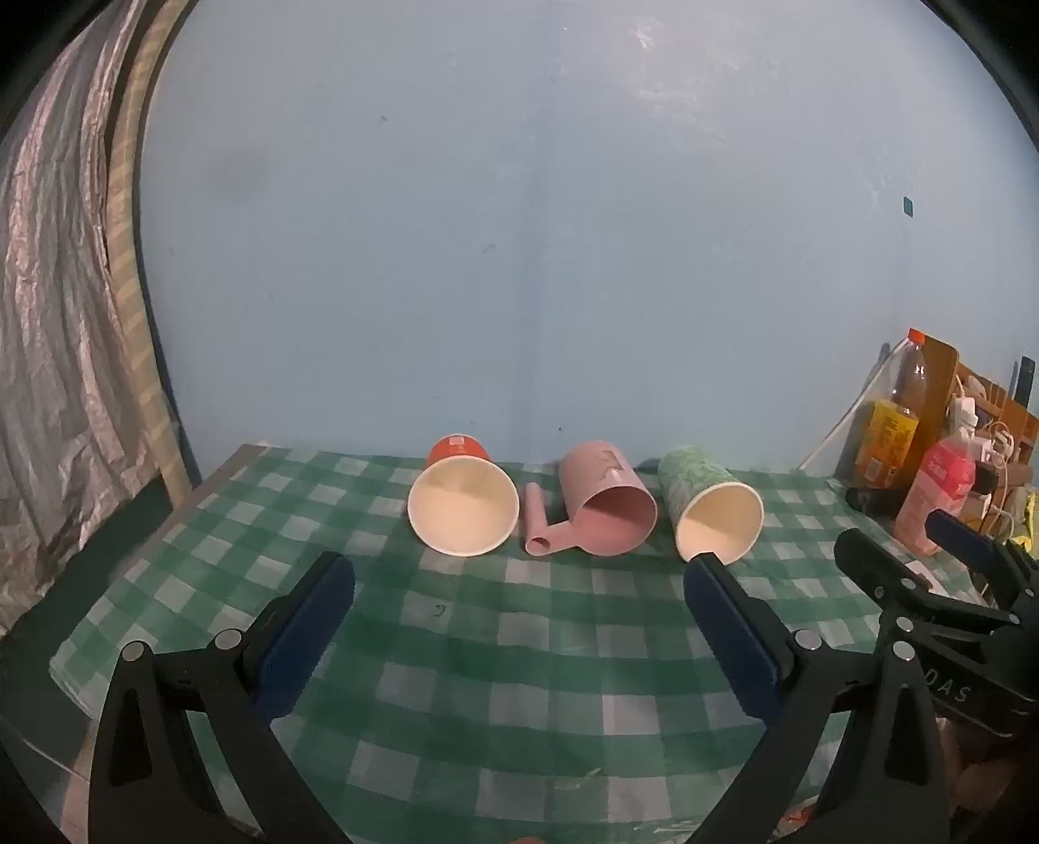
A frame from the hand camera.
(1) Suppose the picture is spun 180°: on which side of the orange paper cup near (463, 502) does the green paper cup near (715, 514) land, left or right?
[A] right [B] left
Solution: B
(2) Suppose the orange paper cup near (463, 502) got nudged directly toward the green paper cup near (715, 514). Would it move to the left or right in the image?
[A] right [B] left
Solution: A
